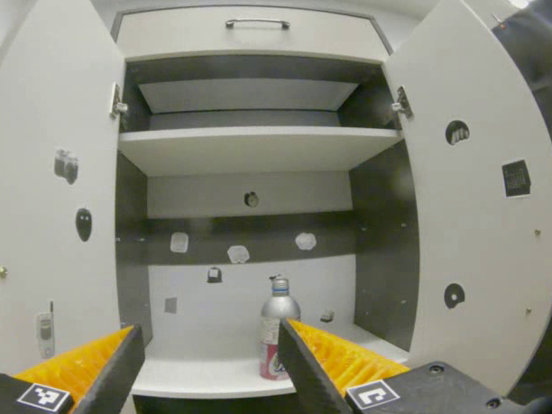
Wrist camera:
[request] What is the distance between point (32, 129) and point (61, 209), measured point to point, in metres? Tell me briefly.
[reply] Approximately 0.086 m.
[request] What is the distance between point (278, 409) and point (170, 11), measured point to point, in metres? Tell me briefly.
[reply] Approximately 0.945 m.
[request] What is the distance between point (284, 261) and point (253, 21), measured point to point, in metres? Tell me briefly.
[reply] Approximately 0.557 m.
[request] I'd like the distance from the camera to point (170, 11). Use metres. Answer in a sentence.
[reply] The depth is 0.392 m.
